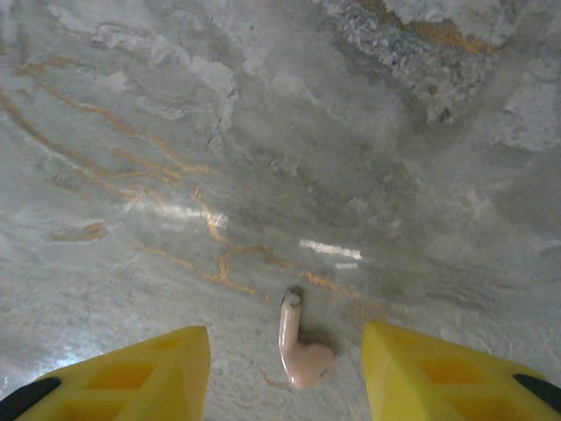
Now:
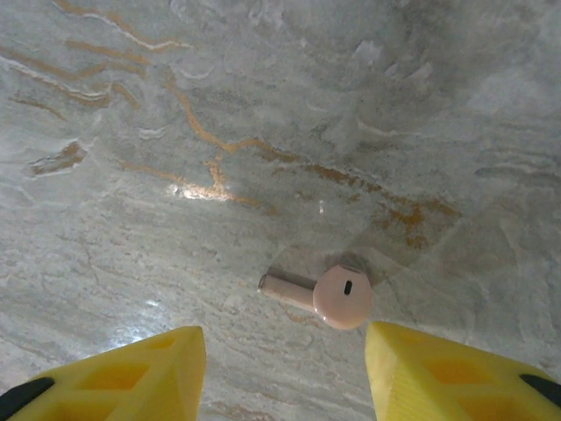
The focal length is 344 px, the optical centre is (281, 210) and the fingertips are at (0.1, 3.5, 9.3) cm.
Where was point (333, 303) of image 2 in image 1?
[307, 373]
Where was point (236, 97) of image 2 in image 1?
[250, 215]
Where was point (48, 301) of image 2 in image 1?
[35, 346]
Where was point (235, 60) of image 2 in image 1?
[254, 191]
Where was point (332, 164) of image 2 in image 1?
[320, 273]
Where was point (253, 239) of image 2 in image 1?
[246, 318]
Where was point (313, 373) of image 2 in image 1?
out of view
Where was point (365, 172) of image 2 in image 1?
[345, 283]
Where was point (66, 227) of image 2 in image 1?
[72, 286]
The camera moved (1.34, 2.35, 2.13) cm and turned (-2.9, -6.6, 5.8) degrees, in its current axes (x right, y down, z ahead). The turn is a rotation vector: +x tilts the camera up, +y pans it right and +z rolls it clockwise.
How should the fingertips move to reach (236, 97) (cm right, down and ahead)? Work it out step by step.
In image 1: (250, 215)
Lens distortion: small
Corrected for the turn = (250, 215) rotated by (2.9, 6.6, -5.8) degrees = (289, 199)
Disparity in y = 199 - 97 = 102 px
Pixels from centre = 199 - 210 = -11 px
Depth = (focal length × move down - pixels from centre × move ahead) / disparity = (344 × 2.35 - (-11) × 2.13) / 102 = (808.4 - (-23.43)) / 102 = 831.83 / 102 = 8.2 cm
Right of the camera = (x - centre x) × depth / focal length = (236 - 281) × 8.2 / 344 = -1.1 cm
Down from the camera = (y - centre y) × depth / focal length = (97 - 210) × 8.2 / 344 = -2.7 cm
Offset = (right, down, depth) - fingertips = (-1.1, -2.7, 8.2) - (0.1, 3.5, 9.3) = (-1.2, -6.2, -1.1) cm
Would closing now pinch that exact spot? no
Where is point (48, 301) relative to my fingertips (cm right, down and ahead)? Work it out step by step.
In image 1: (35, 346)
Lens distortion: small
Corrected for the turn = (35, 346) rotated by (2.9, 6.6, -5.8) degrees = (107, 338)
Disparity in x = 107 - 48 = 59 px
Pixels from centre = 107 - 281 = -174 px
Depth = (focal length × move right - pixels from centre × move ahead) / disparity = (344 × 1.34 - (-174) × 2.13) / 59 = (460.96 - (-370.62)) / 59 = 831.58 / 59 = 14.1 cm
Right of the camera ≈ -9.7 cm
Down from the camera ≈ 3.8 cm
Offset = (right, down, depth) - fingertips = (-9.7, 3.8, 14.1) - (0.1, 3.5, 9.3) = (-9.8, 0.3, 4.8) cm
Would closing now pinch that exact spot? no
